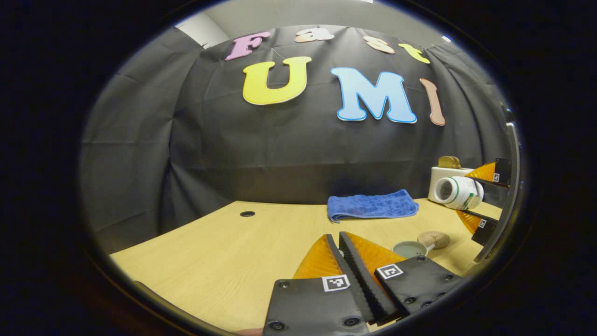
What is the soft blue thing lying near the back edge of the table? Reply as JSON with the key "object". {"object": "towel"}
How far away from the viewer does the point at (415, 184) sit? Give it in m. 0.535
Let me know the depth of the pale wooden table at pixel (200, 252). Give it in m. 0.236
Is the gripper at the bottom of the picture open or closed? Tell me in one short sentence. The gripper looks closed or very nearly closed.
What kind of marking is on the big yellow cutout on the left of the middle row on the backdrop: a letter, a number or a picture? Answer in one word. Letter
Tell me how far into the scene the point at (247, 195) sits, measured from the camera. Give it in m. 0.667
What's the z-distance of the folded blue towel at pixel (372, 205) from the camera? Give it in m. 0.492
